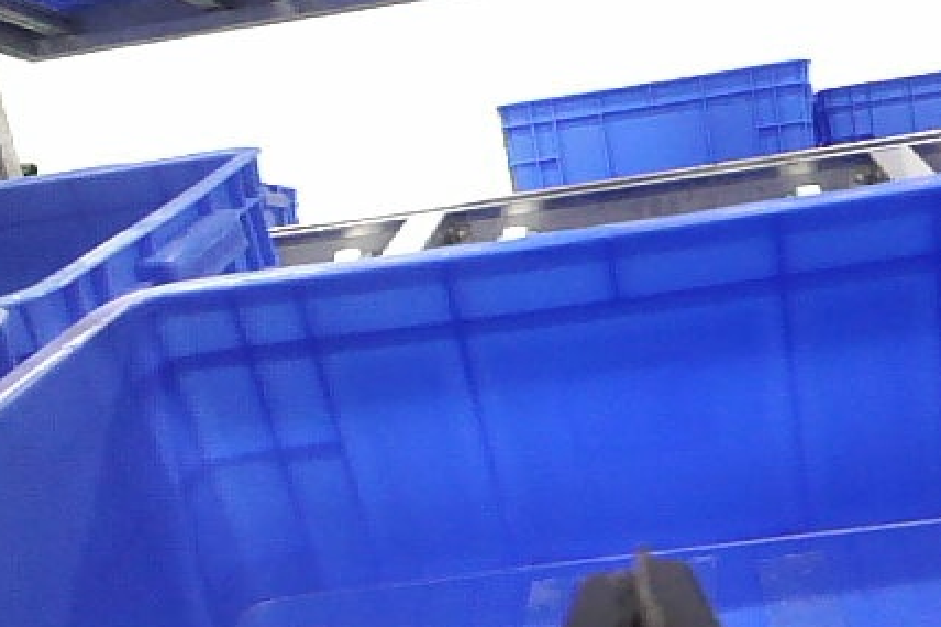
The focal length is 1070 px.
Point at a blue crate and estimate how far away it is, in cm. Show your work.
Position in the image: (746, 113)
Endpoints: (507, 149), (811, 103)
Size in pixels = √((811 - 507)² + (149 - 103)²) = 307 px
Actual size ≈ 40.3 cm
Depth = focal length × actual size / size in pixels = 1070 × 40.3 / 307 = 140.5 cm
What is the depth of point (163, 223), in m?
0.604
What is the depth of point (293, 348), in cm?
46.3
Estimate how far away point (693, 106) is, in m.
1.408
